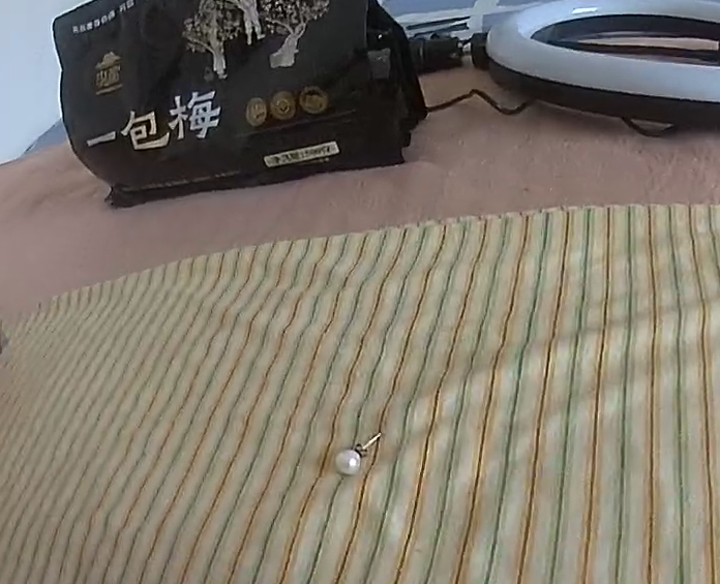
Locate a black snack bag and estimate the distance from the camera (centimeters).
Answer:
[237,75], 36.8 centimeters

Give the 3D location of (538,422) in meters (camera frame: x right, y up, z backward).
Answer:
(0.058, -0.042, -0.199)

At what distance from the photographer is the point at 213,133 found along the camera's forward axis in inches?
15.20

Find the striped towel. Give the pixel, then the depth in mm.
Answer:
(682,406), 187 mm

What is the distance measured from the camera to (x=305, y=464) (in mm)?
216

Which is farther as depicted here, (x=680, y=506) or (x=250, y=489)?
(x=250, y=489)

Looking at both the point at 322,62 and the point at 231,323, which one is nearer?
the point at 231,323

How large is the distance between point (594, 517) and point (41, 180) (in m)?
0.596

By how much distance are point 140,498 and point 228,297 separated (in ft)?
0.362

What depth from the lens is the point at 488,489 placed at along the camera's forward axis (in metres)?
0.187

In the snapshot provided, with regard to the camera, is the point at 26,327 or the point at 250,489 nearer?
the point at 250,489

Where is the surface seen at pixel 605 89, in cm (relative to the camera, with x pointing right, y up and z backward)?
(12.7, 11.8, -32.1)

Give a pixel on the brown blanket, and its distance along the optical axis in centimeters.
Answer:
(578, 168), 31.5 centimeters

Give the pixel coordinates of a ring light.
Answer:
(671, 55)

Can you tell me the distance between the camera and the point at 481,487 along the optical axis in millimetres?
189

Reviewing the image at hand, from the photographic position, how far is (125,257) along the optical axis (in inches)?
15.18

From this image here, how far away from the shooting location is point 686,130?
0.323m

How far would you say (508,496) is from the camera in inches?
7.22

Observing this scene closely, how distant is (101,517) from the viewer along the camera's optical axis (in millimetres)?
227

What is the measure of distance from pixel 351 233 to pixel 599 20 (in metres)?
0.313

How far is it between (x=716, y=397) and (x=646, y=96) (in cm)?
19.2
